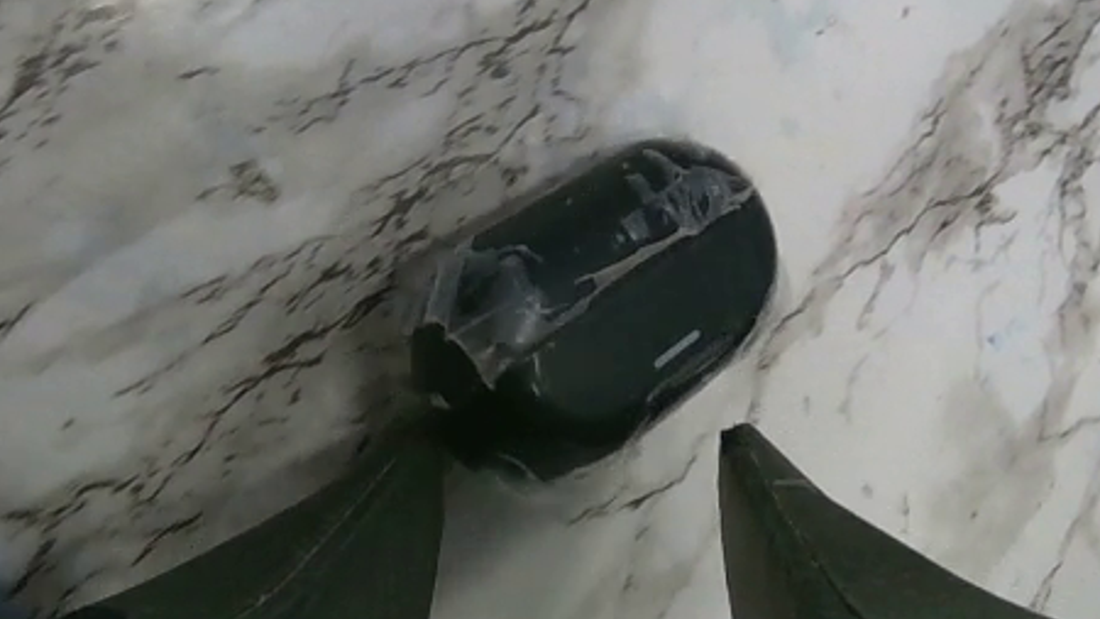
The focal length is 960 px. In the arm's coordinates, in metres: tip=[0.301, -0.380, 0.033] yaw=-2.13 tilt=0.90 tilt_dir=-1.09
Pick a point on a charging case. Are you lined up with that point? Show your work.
Charging case: pixel (609, 309)
Going straight down, the gripper lands at: (579, 445)
Gap right in the image ≈ -0.002 m
Gap up in the image ≈ 0.022 m
Image right, in the arm's axes = (cos(yaw), sin(yaw)) = (cos(-2.13), sin(-2.13)) = (-0.531, -0.848)
Image up, in the arm's axes = (-sin(yaw), cos(yaw)) = (0.848, -0.531)
Move = gap right × image right + gap up × image up = -0.002 × (-0.531, -0.848) + 0.022 × (0.848, -0.531) = (0.020, -0.010) m
New position = tip + move = (0.301, -0.380) + (0.020, -0.010) = (0.321, -0.390) m
Length of the move = √(0.020² + (-0.010)²) = 0.022 m
Lined up (within 0.02 m)? 0.022 ≥ 0.02, so no
